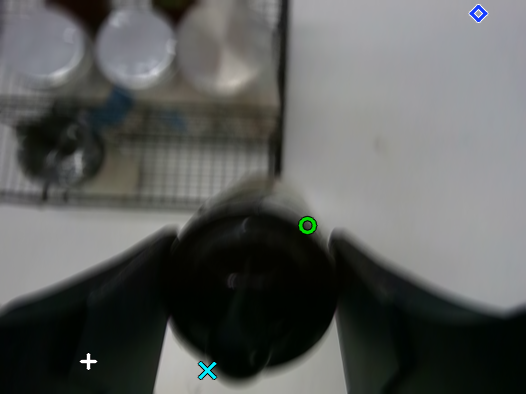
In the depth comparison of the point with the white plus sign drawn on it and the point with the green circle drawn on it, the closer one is the point with the white plus sign drawn on it.
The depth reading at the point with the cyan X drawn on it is 40.1 cm.
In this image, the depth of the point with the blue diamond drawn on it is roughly 44.1 cm.
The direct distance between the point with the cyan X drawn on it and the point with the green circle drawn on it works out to 34.6 cm.
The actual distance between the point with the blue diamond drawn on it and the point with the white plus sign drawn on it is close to 55.0 cm.
